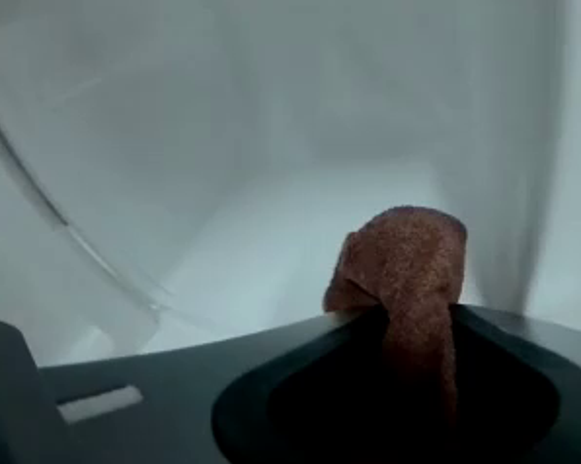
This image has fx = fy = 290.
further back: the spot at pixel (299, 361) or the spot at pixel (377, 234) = The spot at pixel (377, 234).
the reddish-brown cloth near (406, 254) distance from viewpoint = 9.8 centimetres.
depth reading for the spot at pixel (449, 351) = 8.9 centimetres.
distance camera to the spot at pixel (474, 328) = 7.6 centimetres.
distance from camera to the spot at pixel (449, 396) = 9.1 centimetres.
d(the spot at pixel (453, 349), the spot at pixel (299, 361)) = 5.2 centimetres.
